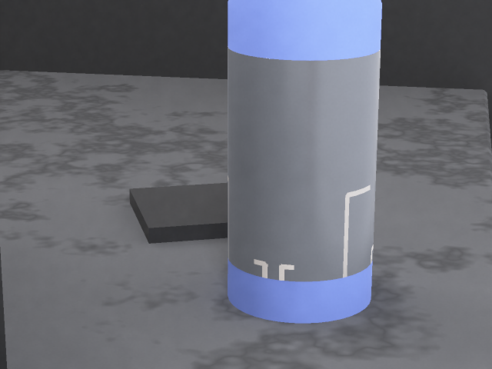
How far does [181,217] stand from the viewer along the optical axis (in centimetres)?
49.1

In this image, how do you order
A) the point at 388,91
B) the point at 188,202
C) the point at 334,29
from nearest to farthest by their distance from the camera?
1. the point at 334,29
2. the point at 188,202
3. the point at 388,91

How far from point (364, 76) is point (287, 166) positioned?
1.51 inches

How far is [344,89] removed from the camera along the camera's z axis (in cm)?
38.3

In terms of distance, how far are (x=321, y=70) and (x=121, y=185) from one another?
200 millimetres

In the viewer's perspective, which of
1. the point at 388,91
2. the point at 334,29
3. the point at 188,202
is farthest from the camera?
the point at 388,91

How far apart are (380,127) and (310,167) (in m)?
0.287

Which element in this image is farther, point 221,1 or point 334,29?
point 221,1

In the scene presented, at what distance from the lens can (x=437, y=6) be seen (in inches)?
29.77

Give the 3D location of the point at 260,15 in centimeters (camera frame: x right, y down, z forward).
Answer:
(0.5, -5.3, 37.8)

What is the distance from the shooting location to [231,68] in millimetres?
397

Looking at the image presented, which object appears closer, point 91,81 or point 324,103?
point 324,103

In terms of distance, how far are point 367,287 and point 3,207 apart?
0.186m

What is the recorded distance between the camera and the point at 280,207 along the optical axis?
39.3cm

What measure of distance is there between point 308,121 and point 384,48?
0.398 metres

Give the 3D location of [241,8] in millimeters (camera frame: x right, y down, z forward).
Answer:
(-1, -57, 384)

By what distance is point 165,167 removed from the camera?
588 millimetres

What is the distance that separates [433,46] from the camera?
764 mm

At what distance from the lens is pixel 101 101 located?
2.391ft

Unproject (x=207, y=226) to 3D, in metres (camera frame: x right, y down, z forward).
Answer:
(-0.016, 0.017, 0.483)

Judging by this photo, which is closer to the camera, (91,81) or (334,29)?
(334,29)

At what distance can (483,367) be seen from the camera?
371 mm

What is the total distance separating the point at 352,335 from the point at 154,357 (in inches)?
2.62
